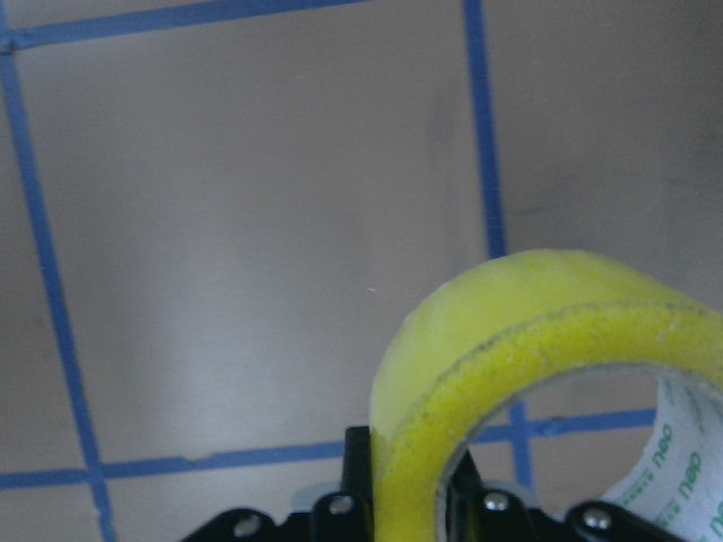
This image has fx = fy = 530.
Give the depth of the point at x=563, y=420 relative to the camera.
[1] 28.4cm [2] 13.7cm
[1] 28.4cm
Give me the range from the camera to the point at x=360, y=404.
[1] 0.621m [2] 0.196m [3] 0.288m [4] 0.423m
[3] 0.288m
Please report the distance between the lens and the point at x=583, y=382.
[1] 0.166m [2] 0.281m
[2] 0.281m
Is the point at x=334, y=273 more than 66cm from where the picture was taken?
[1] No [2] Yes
[1] No
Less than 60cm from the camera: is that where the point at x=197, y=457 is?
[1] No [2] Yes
[2] Yes
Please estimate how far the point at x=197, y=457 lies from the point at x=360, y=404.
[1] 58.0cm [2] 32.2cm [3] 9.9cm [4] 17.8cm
[3] 9.9cm
